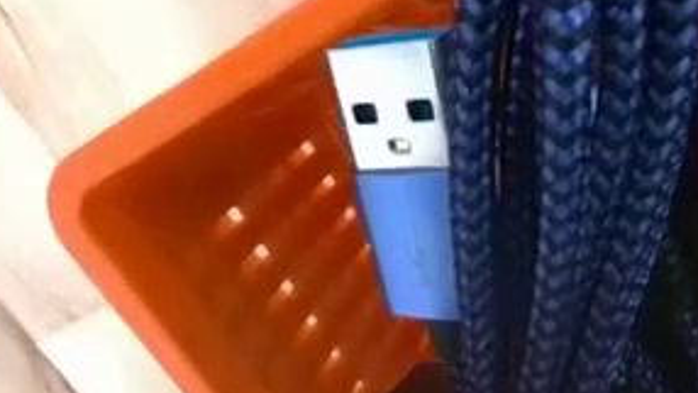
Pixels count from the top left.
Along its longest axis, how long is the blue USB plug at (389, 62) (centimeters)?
3.1 cm.
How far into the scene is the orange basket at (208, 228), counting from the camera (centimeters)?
11.5 cm.
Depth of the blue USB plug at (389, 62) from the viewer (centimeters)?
7.9 cm.
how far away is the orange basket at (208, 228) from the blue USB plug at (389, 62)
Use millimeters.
48 mm.
